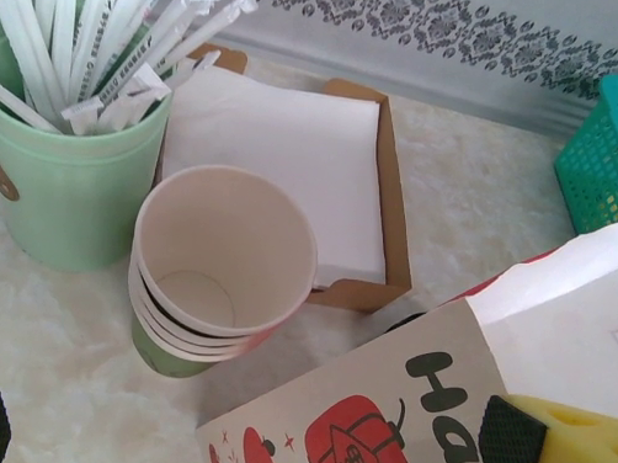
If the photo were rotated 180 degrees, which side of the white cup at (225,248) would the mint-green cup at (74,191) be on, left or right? right
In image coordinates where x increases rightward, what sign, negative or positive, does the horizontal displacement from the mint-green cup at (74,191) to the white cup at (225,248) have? positive
